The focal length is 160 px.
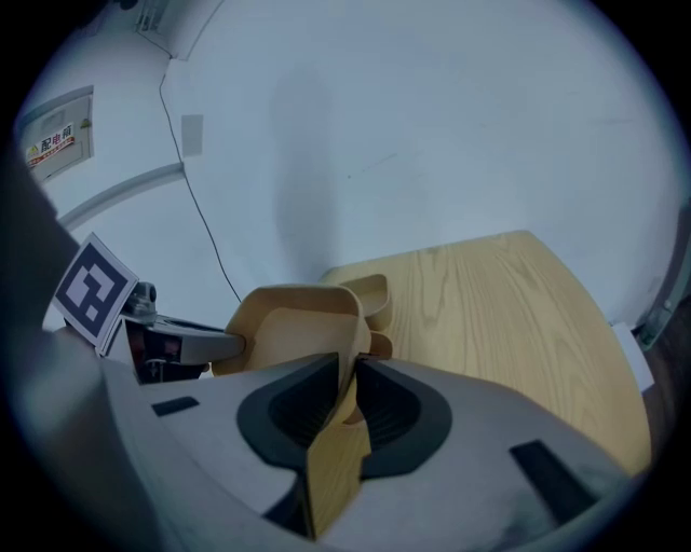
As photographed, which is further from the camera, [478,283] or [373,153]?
[373,153]

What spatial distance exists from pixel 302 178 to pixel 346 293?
43.1 cm

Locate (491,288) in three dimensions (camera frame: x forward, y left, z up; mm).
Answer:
(205, -227, -23)

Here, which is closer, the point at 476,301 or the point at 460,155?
the point at 476,301

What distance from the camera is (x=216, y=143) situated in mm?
452

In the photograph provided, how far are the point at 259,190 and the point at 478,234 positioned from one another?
0.69 m

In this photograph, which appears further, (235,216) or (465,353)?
(235,216)

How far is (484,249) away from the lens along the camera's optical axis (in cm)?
28.2

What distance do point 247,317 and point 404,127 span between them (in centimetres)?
44.2

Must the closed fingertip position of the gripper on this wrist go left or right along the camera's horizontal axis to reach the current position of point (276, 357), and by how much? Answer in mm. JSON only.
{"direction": "left", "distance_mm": 65}

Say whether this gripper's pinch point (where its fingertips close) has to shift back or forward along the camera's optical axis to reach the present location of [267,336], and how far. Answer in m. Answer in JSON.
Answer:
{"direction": "forward", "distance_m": 0.061}

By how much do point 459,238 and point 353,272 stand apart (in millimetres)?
294

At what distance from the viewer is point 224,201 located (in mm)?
602

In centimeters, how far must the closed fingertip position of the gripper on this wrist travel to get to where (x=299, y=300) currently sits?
7.4

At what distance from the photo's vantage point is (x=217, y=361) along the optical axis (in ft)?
0.45

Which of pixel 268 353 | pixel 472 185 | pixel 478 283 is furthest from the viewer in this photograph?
pixel 472 185

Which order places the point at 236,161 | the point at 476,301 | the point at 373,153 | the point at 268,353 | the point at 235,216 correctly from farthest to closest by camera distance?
1. the point at 235,216
2. the point at 236,161
3. the point at 373,153
4. the point at 476,301
5. the point at 268,353

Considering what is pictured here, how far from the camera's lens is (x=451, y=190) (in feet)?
0.97

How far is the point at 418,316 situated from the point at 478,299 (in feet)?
0.32

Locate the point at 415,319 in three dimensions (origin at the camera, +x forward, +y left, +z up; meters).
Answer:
(0.236, -0.106, -0.071)

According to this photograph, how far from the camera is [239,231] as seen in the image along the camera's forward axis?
66.9 centimetres

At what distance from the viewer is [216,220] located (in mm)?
615

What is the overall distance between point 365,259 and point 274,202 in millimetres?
369

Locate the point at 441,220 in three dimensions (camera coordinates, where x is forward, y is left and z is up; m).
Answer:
(0.343, -0.222, 0.126)

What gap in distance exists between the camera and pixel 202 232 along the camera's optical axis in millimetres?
562

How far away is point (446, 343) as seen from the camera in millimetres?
179

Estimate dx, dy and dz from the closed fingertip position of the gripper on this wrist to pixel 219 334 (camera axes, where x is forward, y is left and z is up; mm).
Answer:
(31, 124, -10)
